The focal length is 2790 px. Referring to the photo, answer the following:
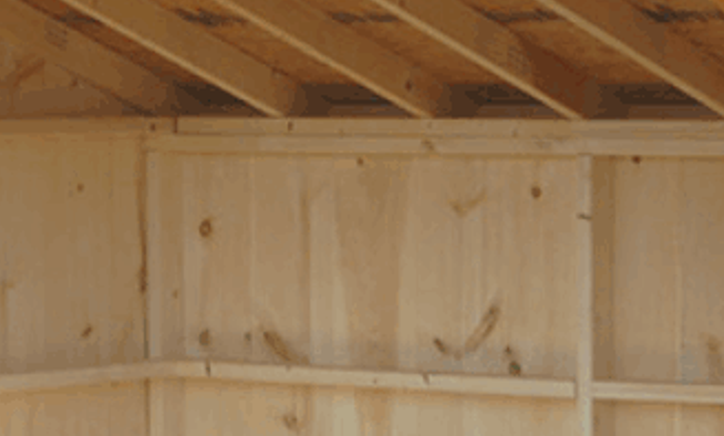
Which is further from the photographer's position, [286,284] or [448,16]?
[286,284]

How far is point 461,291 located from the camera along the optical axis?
33.7 feet

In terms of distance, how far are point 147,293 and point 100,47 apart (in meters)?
1.01

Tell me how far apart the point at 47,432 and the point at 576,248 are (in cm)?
208

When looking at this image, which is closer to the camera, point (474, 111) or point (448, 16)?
point (448, 16)

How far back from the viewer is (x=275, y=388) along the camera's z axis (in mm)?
10684

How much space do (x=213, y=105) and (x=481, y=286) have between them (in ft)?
4.53

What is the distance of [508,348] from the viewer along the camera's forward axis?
33.3ft

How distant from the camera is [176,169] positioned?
35.2ft

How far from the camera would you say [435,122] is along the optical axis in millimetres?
10089

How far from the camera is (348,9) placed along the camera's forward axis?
9216 mm

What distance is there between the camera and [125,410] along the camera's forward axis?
35.0 ft

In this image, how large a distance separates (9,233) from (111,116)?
73 centimetres

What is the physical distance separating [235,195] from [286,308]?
0.48 m

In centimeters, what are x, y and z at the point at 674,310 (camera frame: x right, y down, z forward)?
(110, 33, 980)

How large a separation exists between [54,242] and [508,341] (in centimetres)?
172

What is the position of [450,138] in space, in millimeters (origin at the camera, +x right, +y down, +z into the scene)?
(320, -288, 10072)

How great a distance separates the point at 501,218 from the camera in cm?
1013

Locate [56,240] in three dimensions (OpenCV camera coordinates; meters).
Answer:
(-1.13, 0.08, 10.31)

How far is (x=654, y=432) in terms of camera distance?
989 centimetres
